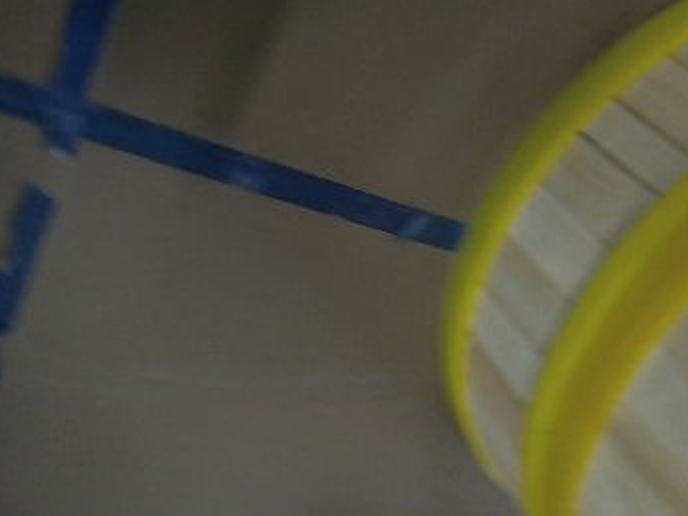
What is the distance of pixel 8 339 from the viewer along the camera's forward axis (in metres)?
0.252

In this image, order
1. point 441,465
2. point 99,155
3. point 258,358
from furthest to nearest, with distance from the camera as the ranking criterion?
point 441,465 → point 258,358 → point 99,155

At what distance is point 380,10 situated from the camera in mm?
235

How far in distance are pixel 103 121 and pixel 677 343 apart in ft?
0.482

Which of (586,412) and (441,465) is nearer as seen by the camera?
(586,412)

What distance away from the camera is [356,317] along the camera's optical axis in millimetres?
288

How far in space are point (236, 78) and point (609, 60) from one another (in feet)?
0.349

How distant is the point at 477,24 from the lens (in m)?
0.246

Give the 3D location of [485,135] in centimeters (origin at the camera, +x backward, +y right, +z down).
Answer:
(-26.7, 4.0, -3.5)

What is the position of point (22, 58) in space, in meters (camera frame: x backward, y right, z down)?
(-0.212, -0.076, -0.047)

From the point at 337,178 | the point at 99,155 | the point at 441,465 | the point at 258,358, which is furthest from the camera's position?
the point at 441,465

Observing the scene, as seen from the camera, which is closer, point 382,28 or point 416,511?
point 382,28

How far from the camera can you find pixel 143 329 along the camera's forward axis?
0.265 m

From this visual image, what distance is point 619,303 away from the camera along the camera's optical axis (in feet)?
0.755

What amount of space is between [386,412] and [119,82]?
0.150m

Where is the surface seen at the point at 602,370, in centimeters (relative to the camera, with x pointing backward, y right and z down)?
(-23.1, 6.3, 2.8)

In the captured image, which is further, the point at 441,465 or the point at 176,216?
the point at 441,465

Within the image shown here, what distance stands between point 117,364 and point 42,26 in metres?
0.104

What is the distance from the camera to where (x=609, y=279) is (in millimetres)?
232

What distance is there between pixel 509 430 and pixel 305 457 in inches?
3.03

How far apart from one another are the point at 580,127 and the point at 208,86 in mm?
104

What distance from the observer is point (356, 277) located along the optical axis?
0.917 ft

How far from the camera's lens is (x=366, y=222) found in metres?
0.269
